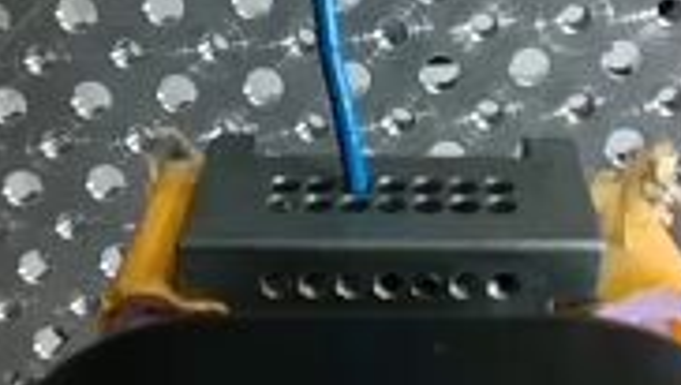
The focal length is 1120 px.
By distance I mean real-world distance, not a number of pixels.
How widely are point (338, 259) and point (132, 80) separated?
15.3 cm

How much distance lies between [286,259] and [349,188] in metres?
0.013

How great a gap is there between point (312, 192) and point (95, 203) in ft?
0.500

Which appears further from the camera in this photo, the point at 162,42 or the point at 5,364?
the point at 5,364

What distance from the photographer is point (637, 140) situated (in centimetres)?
25.0

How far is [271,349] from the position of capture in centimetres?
8.6

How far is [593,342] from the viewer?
0.280ft

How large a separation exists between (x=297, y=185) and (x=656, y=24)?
13.9cm

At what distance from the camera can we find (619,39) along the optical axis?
0.243 m

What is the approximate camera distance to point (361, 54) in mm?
251

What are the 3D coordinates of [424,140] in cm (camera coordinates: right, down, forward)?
(1.9, -1.2, 25.7)

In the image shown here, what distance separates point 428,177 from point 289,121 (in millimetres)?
133

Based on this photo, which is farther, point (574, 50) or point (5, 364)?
point (5, 364)

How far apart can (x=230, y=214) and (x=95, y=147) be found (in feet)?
0.492

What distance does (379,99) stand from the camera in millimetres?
254

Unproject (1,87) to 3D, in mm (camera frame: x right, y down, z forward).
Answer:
(-78, -24, 263)

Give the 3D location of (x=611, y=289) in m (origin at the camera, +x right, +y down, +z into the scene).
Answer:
(0.029, 0.010, 0.120)

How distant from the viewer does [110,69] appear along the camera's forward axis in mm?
259

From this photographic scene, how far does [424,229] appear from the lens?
0.118m

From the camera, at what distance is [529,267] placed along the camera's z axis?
0.116m
